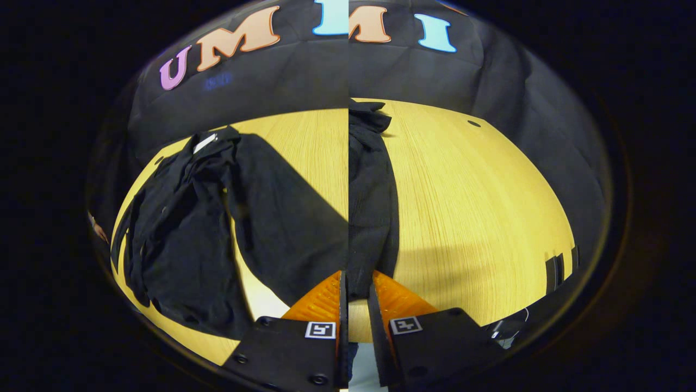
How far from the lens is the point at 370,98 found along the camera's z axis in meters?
0.59

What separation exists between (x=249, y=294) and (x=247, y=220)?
0.346ft

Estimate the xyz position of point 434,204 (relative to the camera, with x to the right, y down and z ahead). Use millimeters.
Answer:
(120, -13, 218)

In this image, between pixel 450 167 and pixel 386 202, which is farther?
pixel 450 167

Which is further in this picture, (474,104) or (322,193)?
(474,104)

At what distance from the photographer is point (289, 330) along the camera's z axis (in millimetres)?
61

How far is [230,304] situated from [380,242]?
0.18 metres

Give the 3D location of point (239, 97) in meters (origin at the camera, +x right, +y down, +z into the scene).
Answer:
(-0.491, -0.611, 0.558)

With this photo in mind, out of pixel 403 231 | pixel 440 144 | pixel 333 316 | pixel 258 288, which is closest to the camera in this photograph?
pixel 333 316

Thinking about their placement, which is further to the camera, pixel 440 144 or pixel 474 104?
pixel 474 104

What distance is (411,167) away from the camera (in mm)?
268

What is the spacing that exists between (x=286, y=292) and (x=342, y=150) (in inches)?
10.55

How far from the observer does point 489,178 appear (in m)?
0.25

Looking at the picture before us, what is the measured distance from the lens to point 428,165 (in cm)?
27.1

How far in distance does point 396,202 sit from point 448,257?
9.8 centimetres

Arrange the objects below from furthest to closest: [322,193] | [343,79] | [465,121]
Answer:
[343,79] → [465,121] → [322,193]

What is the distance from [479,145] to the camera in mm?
332

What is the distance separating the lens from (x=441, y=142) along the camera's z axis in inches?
12.90

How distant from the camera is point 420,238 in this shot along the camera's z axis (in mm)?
188

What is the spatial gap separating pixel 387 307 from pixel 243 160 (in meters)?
0.32

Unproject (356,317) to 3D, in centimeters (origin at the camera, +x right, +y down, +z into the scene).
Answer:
(1.1, 10.7, 13.5)

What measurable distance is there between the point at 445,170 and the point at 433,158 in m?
0.04

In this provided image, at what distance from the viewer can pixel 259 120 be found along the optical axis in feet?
1.53
